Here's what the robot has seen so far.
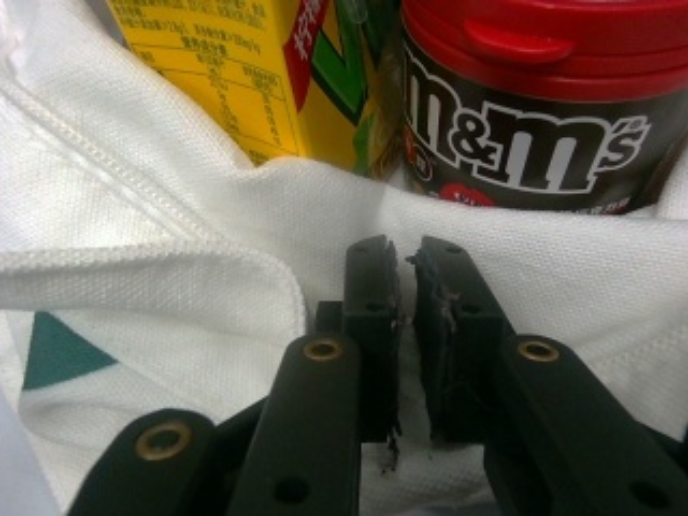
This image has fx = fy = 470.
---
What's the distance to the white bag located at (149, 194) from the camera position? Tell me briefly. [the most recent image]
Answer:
Somewhere near 4.3 in.
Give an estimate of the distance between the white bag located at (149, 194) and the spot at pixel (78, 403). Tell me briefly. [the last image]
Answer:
Just about 1.8 in.
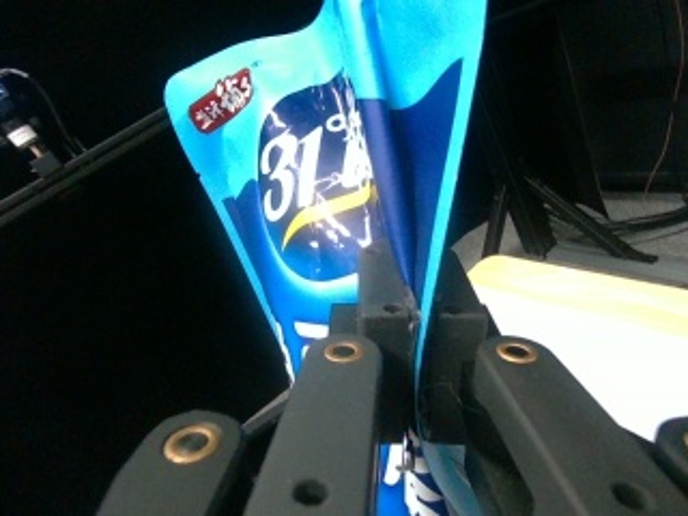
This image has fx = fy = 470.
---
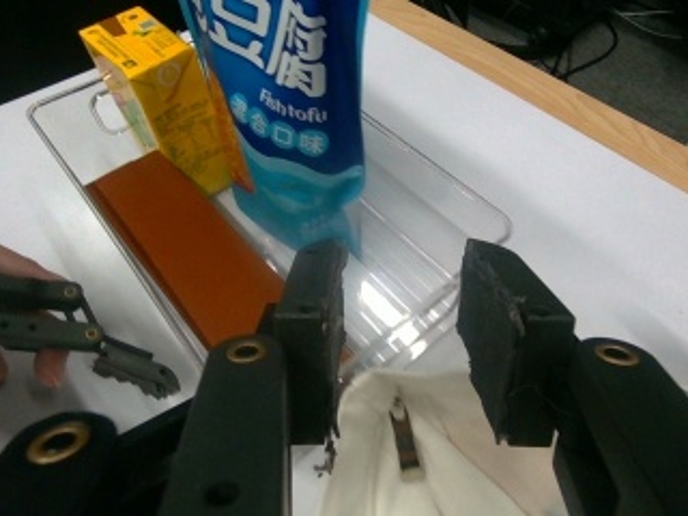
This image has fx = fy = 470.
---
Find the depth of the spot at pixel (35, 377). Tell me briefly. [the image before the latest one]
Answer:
Roughly 39.4 in.
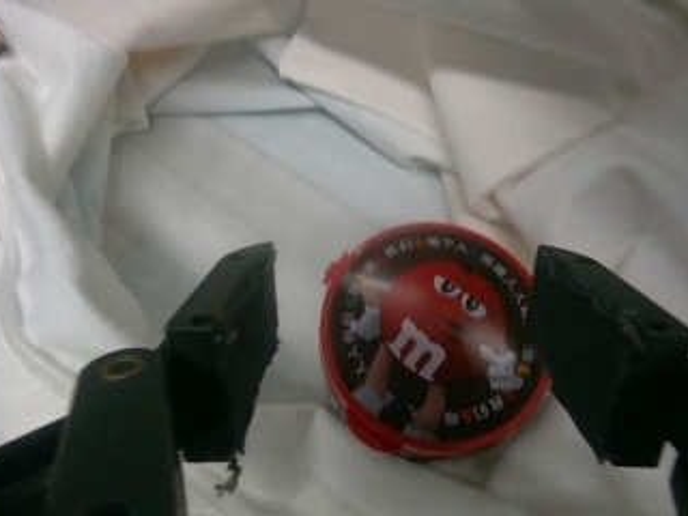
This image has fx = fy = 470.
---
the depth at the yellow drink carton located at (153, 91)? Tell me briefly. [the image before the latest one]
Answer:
That's 10.3 in.
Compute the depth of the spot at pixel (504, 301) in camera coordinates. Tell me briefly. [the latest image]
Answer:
Around 5.1 in.
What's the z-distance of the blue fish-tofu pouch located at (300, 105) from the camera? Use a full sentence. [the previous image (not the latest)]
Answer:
The camera is 8.2 in from the blue fish-tofu pouch located at (300, 105).
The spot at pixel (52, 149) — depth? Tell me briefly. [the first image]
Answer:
4.1 in or so.
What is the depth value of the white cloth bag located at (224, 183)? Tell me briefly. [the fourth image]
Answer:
9.1 in, roughly.
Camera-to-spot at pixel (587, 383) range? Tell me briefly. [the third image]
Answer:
That's 2.5 in.
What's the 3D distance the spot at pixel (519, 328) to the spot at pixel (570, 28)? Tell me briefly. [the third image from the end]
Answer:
Close to 46.2 in.
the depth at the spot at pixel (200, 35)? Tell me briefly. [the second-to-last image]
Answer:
The depth is 9.5 in.
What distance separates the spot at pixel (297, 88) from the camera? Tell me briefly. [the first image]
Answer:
Somewhere near 3.7 in.
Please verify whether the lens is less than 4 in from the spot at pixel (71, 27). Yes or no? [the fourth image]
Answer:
no
